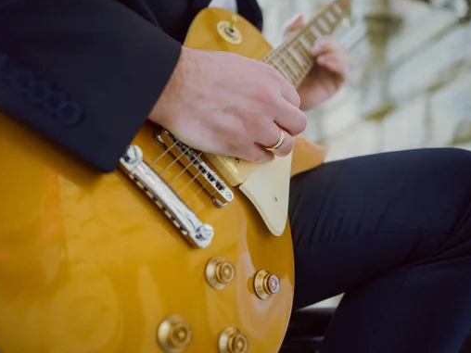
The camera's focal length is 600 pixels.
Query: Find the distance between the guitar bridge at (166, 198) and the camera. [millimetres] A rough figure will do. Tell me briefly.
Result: The range from the camera to the guitar bridge at (166, 198) is 448 millimeters.
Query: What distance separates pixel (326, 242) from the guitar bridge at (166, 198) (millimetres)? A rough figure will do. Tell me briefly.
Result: The distance of pixel (326, 242) from the guitar bridge at (166, 198) is about 200 millimeters.
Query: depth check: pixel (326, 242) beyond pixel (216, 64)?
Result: Yep
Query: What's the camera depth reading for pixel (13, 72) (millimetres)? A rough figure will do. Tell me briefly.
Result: The camera is separated from pixel (13, 72) by 405 millimeters.
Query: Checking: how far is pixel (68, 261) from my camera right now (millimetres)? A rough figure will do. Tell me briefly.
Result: Pixel (68, 261) sits 408 millimeters from the camera.
